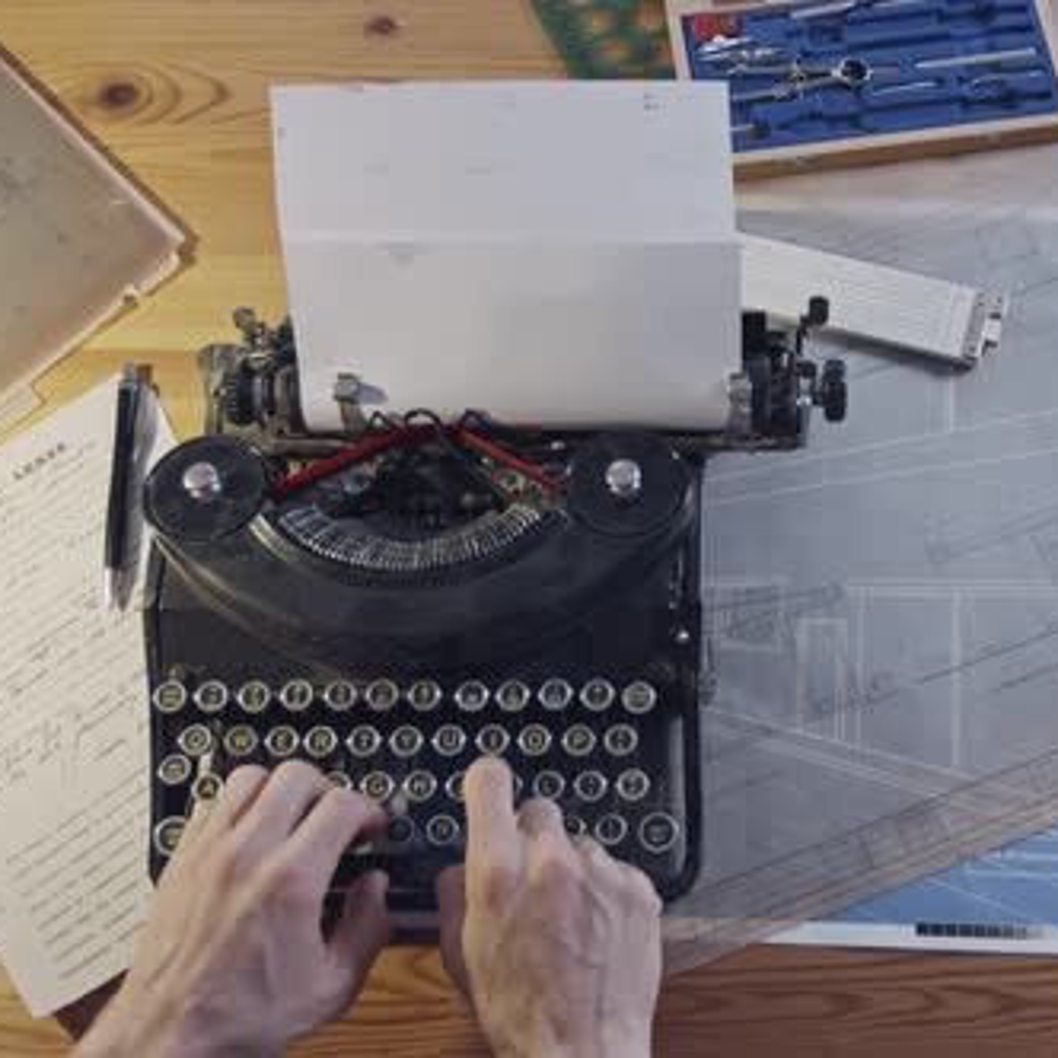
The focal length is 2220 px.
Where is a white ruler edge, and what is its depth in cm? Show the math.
Position in the image: (871, 301)
Endpoints: (740, 266), (999, 336)
Apparent span = √((999 - 740)² + (336 - 266)²) = 268 px
Physical span ≈ 14.3 cm
Distance = focal length × physical span / apparent span = 2220 × 14.3 / 268 = 118.5 cm
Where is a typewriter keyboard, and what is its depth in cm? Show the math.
Position in the image: (434, 753)
Endpoints: (154, 740), (683, 779)
Apparent span = √((683 - 154)² + (779 - 740)²) = 530 px
Physical span ≈ 23.9 cm
Distance = focal length × physical span / apparent span = 2220 × 23.9 / 530 = 100.1 cm
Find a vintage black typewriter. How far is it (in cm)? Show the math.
Position in the image: (444, 607)
Endpoints: (151, 626), (693, 587)
Apparent span = √((693 - 151)² + (626 - 587)²) = 543 px
Physical span ≈ 24.4 cm
Distance = focal length × physical span / apparent span = 2220 × 24.4 / 543 = 99.8 cm
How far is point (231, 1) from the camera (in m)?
1.25
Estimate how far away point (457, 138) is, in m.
0.97
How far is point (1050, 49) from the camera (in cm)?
124.2
